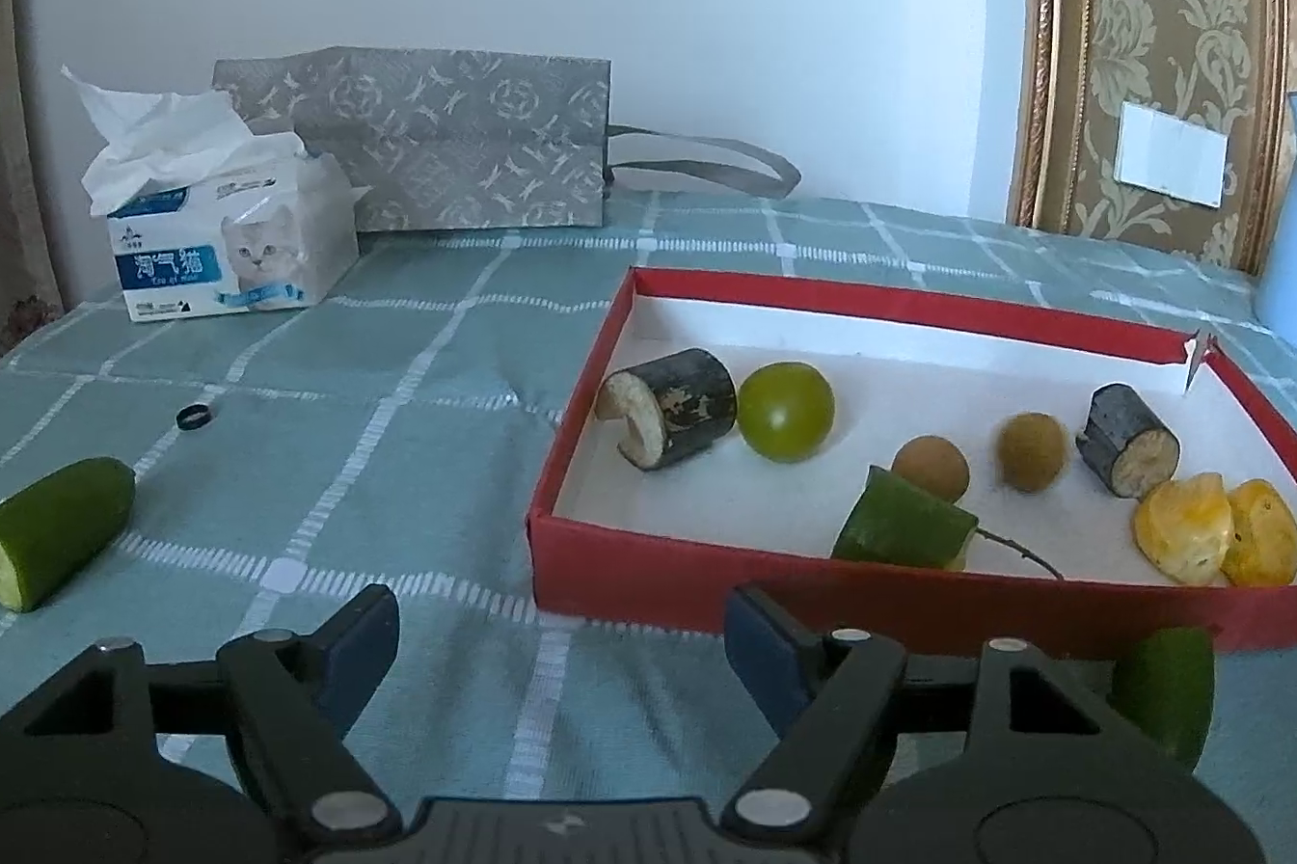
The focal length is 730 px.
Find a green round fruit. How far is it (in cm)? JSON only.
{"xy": [783, 411], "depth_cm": 23.3}
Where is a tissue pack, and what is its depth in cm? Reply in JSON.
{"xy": [222, 235], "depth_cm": 35.8}
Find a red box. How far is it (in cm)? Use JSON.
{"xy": [859, 611], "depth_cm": 16.7}
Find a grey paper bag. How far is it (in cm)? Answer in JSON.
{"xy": [454, 145], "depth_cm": 46.7}
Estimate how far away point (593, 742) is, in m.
0.159
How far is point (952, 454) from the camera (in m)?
0.212
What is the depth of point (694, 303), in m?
0.328
